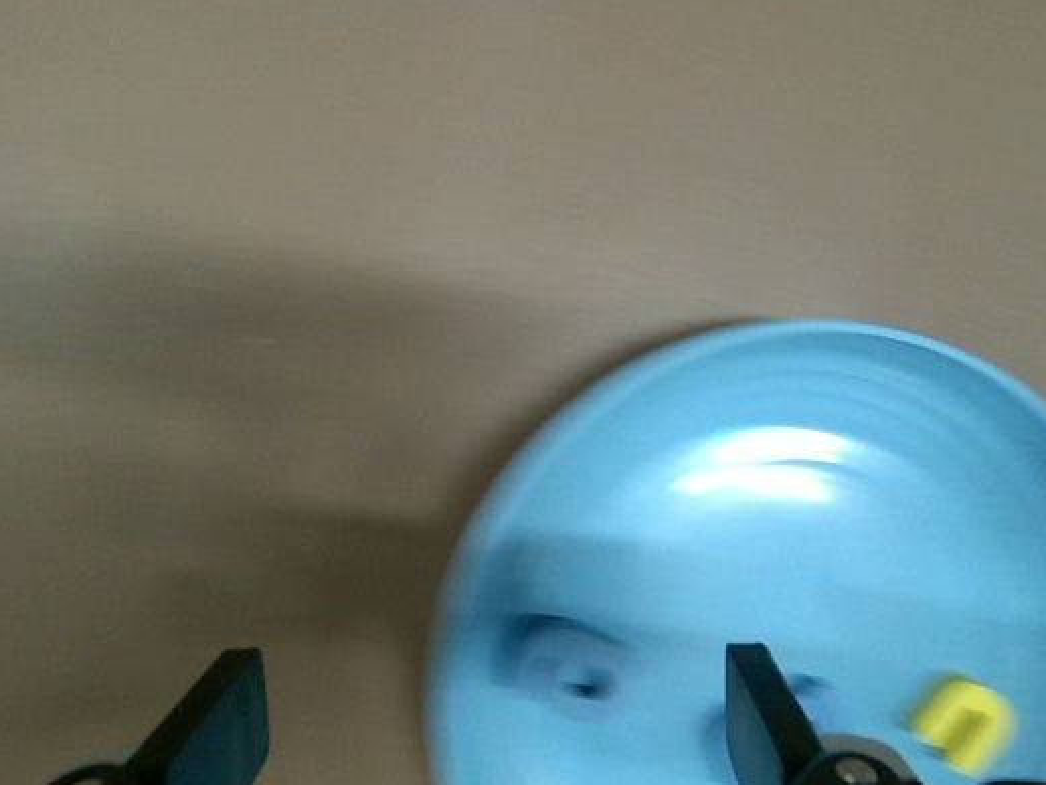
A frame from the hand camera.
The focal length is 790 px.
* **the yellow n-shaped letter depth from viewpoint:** 22.5 cm
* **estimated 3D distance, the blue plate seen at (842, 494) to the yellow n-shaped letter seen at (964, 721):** 7.6 cm
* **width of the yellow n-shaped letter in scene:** 2.6 cm
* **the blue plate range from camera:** 22.3 cm
